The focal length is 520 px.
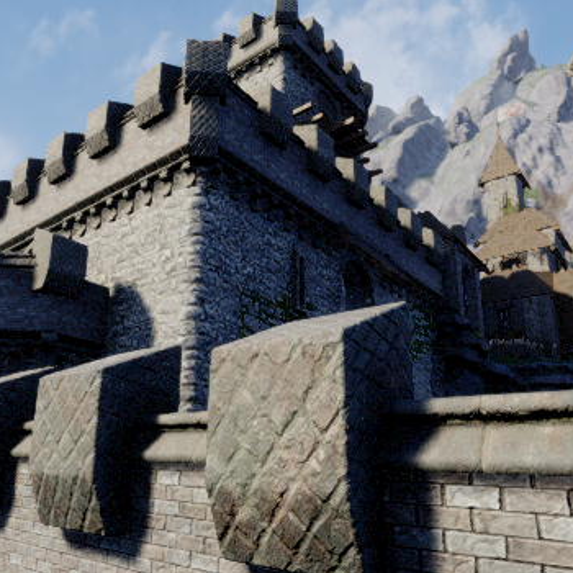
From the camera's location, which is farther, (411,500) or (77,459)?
(77,459)

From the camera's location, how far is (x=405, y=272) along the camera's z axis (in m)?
27.9

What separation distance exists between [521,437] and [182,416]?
10.5ft

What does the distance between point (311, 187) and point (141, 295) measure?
8456mm

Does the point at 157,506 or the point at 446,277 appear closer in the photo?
the point at 157,506

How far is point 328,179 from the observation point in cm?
2224

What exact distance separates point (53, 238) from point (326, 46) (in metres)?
28.7

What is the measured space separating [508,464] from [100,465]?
3.91 metres

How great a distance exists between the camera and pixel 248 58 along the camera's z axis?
3575 centimetres

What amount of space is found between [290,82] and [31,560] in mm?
32738

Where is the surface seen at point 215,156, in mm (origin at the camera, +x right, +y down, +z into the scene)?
(-2328, -4009, 16693)

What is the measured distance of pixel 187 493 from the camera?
5.00m

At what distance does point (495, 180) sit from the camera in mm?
60864

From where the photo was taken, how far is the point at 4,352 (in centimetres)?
1576

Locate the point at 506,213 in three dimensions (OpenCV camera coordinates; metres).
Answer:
(21.98, -7.10, 58.06)

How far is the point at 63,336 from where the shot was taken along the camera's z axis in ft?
53.0

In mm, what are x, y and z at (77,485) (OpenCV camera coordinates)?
(-2291, 2175, 5304)

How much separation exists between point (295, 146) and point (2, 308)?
485 inches

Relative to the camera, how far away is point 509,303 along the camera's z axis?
4358 centimetres

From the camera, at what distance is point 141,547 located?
5.15m

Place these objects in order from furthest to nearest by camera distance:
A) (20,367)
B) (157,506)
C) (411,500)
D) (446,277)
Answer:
(446,277) > (20,367) > (157,506) > (411,500)

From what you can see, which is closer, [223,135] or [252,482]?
[252,482]

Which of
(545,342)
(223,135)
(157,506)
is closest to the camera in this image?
(157,506)
